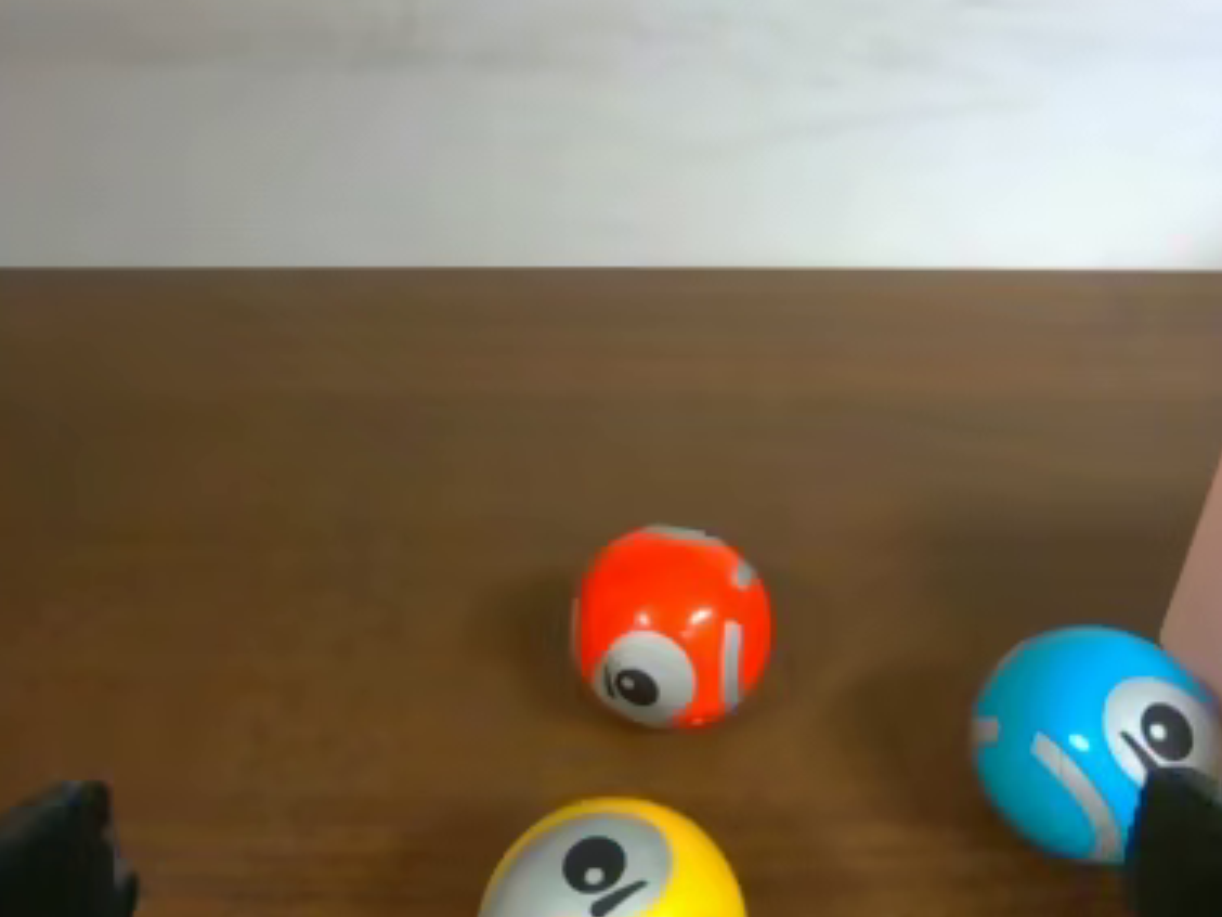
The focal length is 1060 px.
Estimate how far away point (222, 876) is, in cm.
27.7
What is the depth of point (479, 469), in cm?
44.1
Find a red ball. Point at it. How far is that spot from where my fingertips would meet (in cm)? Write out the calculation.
Where the fingertips would meet: pixel (628, 831), depth ≈ 9.5 cm
Red ball: pixel (674, 603), depth ≈ 29.0 cm
Forward = object depth − fingertip depth = 29.0 − 9.5 = 19.5 cm
Right of the fingertips ≈ 1.1 cm
Down from the fingertips ≈ 0.6 cm
Distance = √(forward² + right² + down²) = √(19.5² + 1.1² + 0.6²) = 19.5 cm
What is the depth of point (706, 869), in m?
0.217
